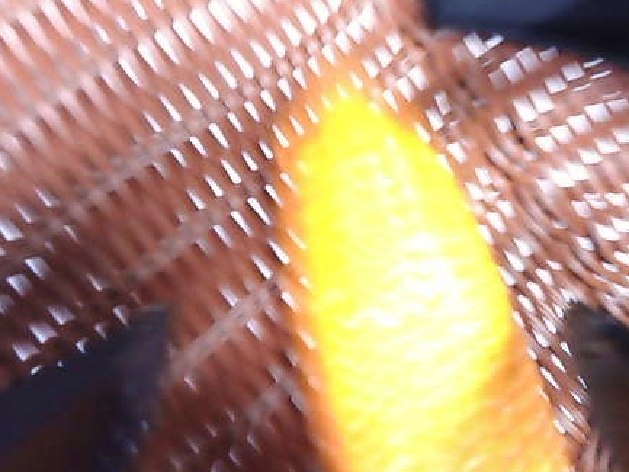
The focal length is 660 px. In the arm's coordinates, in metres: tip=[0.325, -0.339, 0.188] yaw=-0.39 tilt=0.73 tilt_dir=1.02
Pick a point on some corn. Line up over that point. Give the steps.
Corn: at (417, 337)
Where the gripper would land: (369, 324)
Gap right in the picture ≈ 0.003 m
Gap up in the picture ≈ -0.007 m
Picture right, in the arm's axes = (cos(yaw), sin(yaw)) = (cos(-0.39), sin(-0.39)) = (0.925, -0.380)
Picture up, in the arm's axes = (-sin(yaw), cos(yaw)) = (0.380, 0.925)
Move = gap right · picture right + gap up · picture up = 0.003 · (0.925, -0.380) + (-0.007) · (0.380, 0.925) = (0.000, -0.008) m
Goal = tip + move = (0.325, -0.339) + (0.000, -0.008) = (0.325, -0.347) m
Distance to move = √(0.000² + (-0.008)²) = 0.008 m
Already lined up (within 0.02 m)? 0.008 < 0.02, so yes
